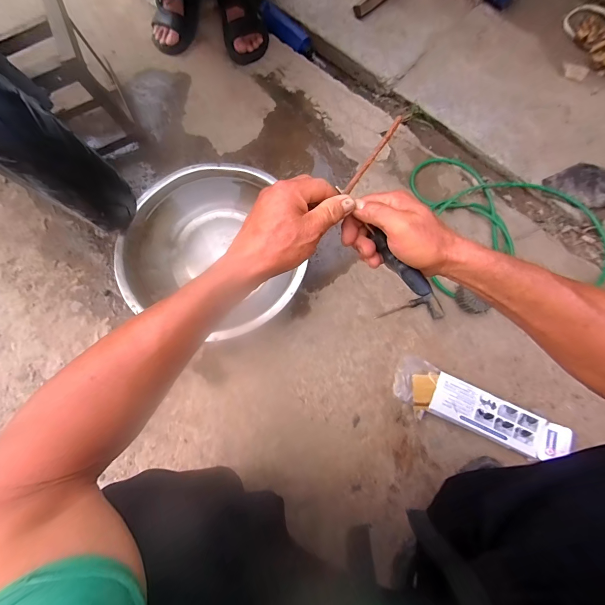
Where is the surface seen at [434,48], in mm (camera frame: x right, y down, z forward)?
(378, -727, 842)

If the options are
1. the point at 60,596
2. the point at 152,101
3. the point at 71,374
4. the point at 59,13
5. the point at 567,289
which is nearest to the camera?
the point at 60,596

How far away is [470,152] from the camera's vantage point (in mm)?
797

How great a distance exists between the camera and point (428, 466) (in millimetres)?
635

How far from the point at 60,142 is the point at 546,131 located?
3.495 ft

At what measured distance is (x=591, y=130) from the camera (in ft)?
2.635

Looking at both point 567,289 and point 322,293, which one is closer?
point 567,289

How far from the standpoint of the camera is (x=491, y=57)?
0.850m

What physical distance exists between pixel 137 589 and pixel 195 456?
18.91 inches

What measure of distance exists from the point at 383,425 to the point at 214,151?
0.755 metres

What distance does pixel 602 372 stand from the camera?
0.285m

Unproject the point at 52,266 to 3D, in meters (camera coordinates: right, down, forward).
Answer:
(-0.584, -0.088, 0.714)

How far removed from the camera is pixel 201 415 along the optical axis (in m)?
0.648

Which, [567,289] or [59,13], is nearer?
[567,289]

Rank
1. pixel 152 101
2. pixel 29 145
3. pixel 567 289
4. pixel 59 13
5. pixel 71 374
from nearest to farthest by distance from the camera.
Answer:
pixel 71 374 → pixel 567 289 → pixel 29 145 → pixel 59 13 → pixel 152 101

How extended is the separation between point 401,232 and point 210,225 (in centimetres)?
52.2

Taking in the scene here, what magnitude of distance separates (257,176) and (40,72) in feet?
1.500

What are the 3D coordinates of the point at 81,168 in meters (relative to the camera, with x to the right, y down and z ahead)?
(-0.285, -0.175, 0.387)

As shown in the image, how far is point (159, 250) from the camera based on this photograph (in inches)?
26.44

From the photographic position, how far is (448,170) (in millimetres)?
763

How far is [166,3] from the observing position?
0.788 m

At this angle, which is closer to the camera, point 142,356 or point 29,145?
point 142,356

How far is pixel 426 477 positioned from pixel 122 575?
1.947 ft
